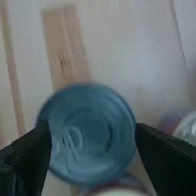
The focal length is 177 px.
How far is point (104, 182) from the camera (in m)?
0.14
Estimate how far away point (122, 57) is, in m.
0.17
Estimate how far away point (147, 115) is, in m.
0.17
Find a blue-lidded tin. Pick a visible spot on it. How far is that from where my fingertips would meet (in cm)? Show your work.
Where the fingertips would meet: pixel (96, 129), depth ≈ 10.9 cm
Blue-lidded tin: pixel (86, 129), depth ≈ 14.2 cm
Ahead = object depth − fingertip depth = 14.2 − 10.9 = 3.3 cm
Right of the fingertips ≈ -0.5 cm
Down from the fingertips ≈ 0.6 cm
Straight-line distance = √(ahead² + right² + down²) = √(3.3² + (-0.5)² + 0.6²) = 3.4 cm
